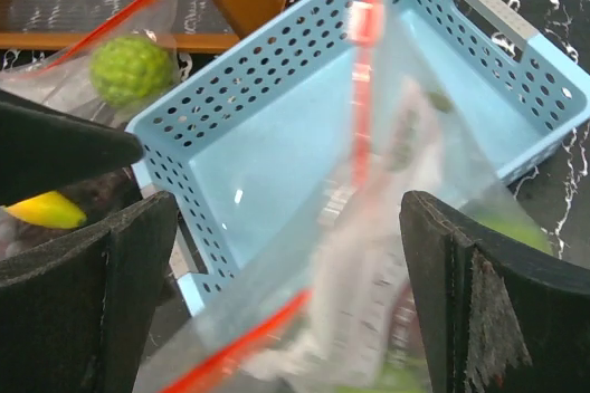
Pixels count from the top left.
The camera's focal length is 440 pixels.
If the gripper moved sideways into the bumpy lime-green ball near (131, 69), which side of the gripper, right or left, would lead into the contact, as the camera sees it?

Left.

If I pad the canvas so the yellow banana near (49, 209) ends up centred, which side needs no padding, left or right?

Right.

